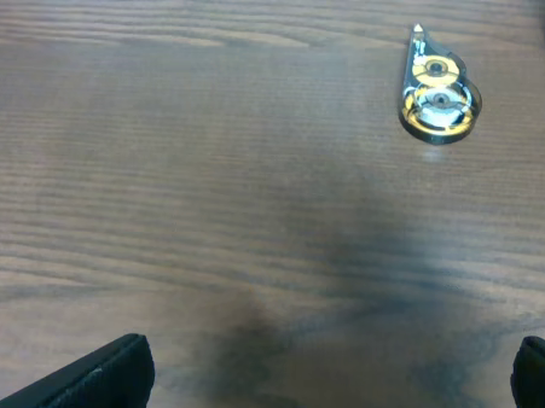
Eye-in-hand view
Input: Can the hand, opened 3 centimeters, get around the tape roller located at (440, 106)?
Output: no
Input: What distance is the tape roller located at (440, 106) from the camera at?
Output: 9.0 inches
